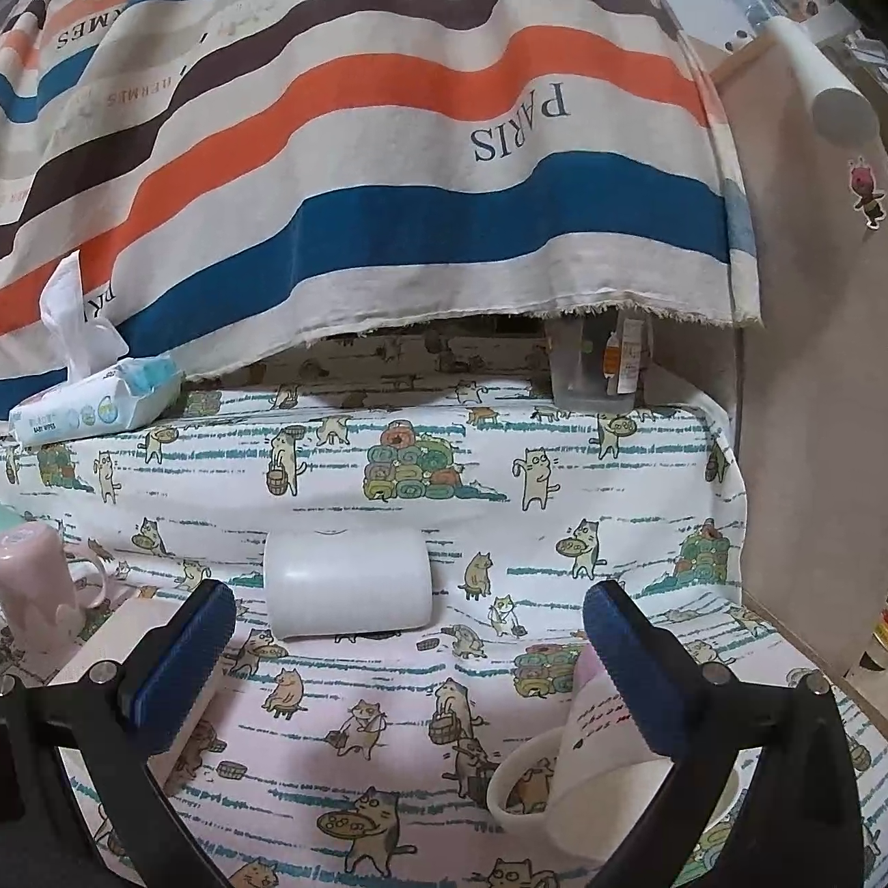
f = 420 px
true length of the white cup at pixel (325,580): 10.9 centimeters
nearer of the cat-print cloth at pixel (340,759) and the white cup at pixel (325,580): The cat-print cloth
